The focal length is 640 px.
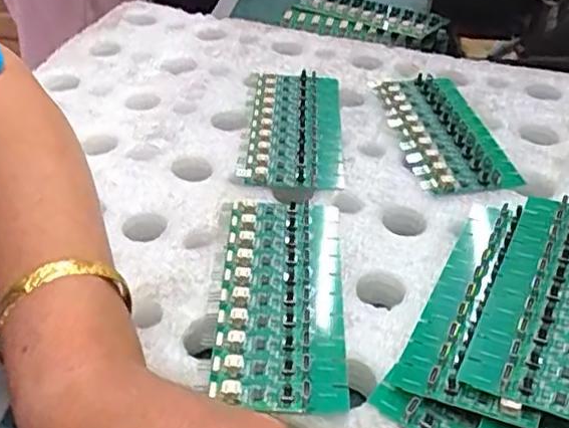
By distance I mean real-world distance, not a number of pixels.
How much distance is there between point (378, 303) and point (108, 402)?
16.3 centimetres

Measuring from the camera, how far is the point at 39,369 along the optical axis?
0.223 m

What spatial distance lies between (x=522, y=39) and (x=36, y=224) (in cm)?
48.2

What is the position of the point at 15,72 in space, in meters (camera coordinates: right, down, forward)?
(-0.137, -0.072, 0.327)

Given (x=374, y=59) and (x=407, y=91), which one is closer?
(x=407, y=91)

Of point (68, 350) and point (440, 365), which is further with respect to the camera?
point (440, 365)

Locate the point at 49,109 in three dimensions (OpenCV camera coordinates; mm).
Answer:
(-122, -54, 333)

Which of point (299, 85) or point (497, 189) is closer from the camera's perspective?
point (497, 189)

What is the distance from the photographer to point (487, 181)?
403 mm

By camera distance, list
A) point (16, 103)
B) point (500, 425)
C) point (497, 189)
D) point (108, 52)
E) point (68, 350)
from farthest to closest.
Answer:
point (108, 52), point (497, 189), point (16, 103), point (500, 425), point (68, 350)

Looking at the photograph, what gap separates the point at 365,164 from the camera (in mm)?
421

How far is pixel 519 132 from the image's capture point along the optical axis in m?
0.458

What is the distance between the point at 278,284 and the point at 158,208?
0.097 meters

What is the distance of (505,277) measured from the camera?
0.313 metres

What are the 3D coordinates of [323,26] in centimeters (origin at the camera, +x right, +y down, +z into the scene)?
(3.7, -17.8, 61.1)

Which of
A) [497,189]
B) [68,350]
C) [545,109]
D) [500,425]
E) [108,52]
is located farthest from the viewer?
[108,52]

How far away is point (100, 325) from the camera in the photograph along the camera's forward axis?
0.797 ft

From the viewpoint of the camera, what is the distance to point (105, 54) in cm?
53.3

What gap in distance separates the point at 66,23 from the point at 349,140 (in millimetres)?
591

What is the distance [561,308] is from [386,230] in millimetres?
110

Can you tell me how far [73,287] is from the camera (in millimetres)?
251

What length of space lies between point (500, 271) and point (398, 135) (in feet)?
0.494

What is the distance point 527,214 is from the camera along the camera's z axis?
0.349m
